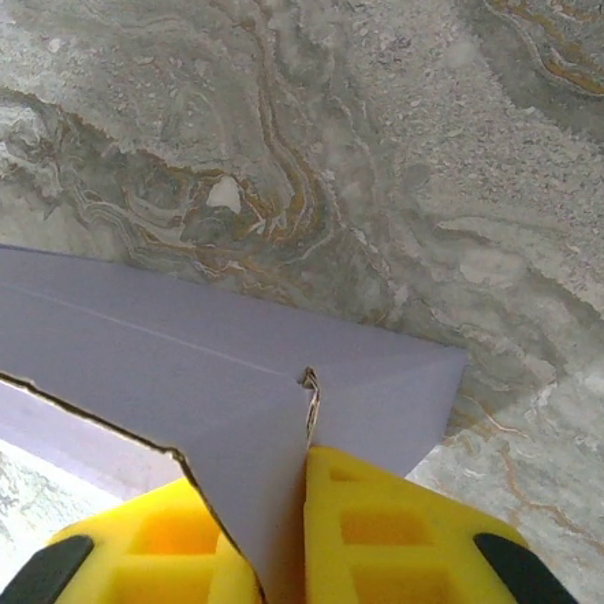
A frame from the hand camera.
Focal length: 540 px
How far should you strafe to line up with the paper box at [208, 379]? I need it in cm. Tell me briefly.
From here, 1.4cm left.
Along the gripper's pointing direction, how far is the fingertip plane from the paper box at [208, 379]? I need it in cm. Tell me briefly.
1.2cm.
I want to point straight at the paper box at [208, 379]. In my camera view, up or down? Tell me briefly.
The answer is up.
